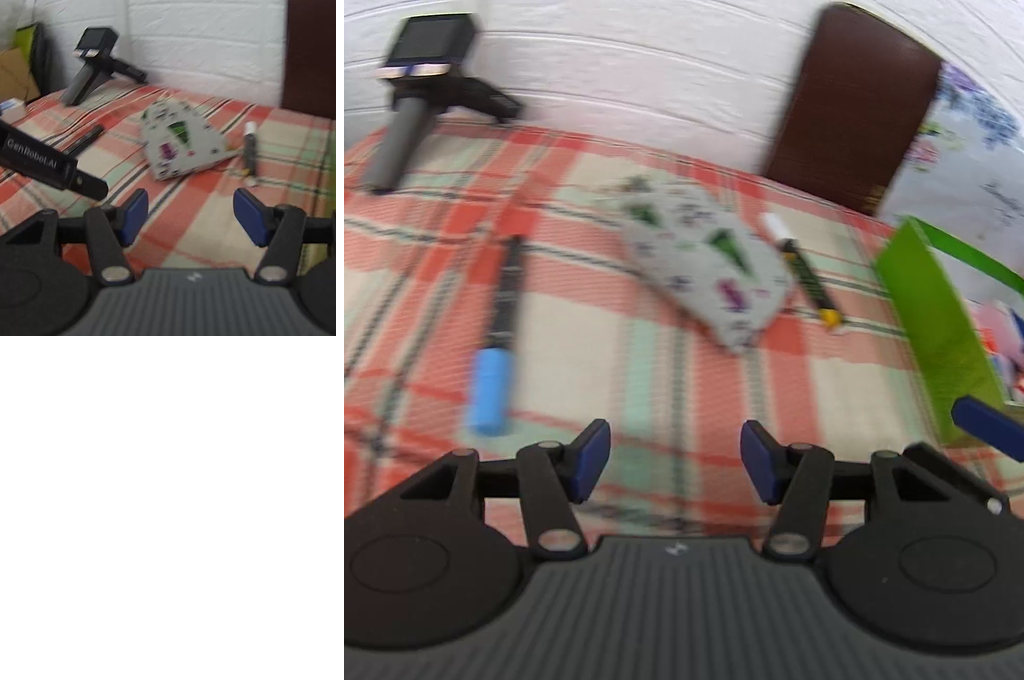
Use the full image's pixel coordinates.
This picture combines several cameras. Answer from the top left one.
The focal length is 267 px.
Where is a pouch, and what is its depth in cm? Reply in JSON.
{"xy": [180, 142], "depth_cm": 30.7}
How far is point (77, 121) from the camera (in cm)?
42.9
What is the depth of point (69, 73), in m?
0.753
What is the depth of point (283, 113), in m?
0.453
